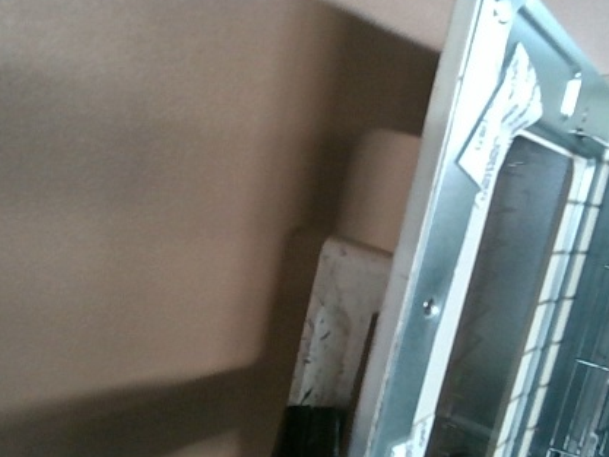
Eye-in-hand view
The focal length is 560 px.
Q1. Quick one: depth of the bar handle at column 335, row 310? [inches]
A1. Its depth is about 6 in.

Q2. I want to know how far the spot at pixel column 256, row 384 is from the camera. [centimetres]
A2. Maybe 19 cm.

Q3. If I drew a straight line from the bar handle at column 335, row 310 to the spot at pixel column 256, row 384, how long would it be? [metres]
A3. Close to 0.05 m.

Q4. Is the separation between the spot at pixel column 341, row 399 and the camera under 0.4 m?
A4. Yep.

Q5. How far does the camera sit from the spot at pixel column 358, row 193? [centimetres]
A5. About 20 cm from the camera.

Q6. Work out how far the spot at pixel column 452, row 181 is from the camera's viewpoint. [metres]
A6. I'd say 0.13 m.

